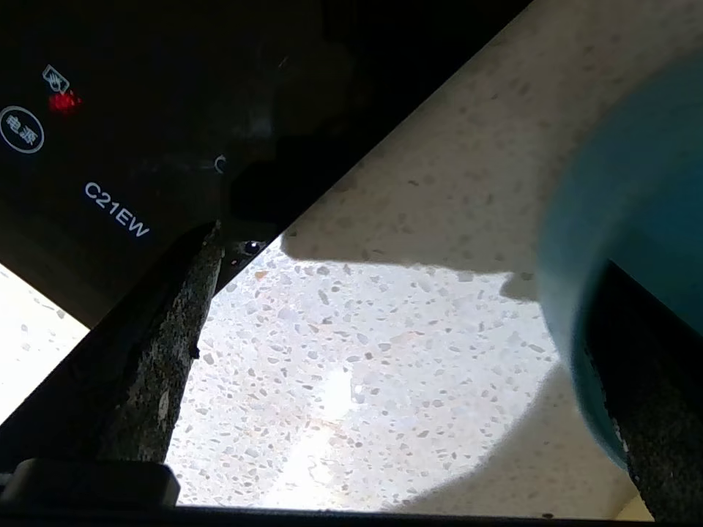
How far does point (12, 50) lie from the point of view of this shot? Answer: 12.4 centimetres
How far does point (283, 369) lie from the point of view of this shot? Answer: 17.7 centimetres
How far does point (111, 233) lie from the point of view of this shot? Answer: 14.7 centimetres
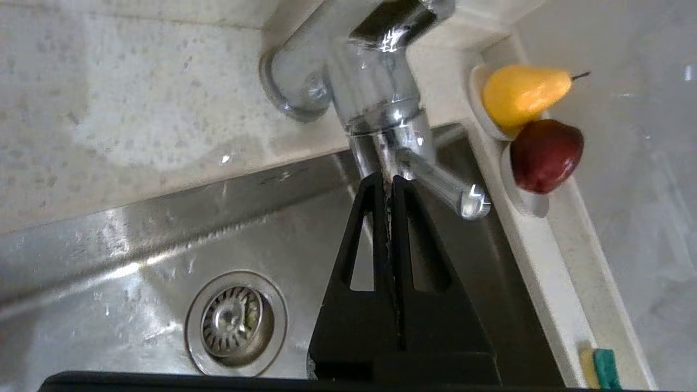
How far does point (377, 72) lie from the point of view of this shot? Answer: 18.2 centimetres
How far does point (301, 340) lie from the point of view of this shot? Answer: 43.4 centimetres
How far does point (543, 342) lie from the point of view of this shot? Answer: 43.9 centimetres
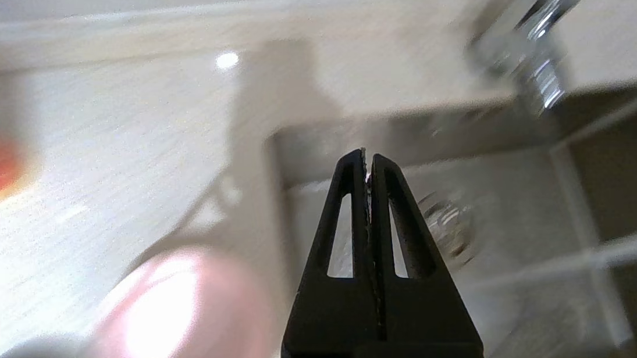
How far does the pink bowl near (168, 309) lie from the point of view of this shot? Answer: 31.3 centimetres
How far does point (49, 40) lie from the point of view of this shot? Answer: 35.3 centimetres
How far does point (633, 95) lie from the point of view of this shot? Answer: 48.3 centimetres
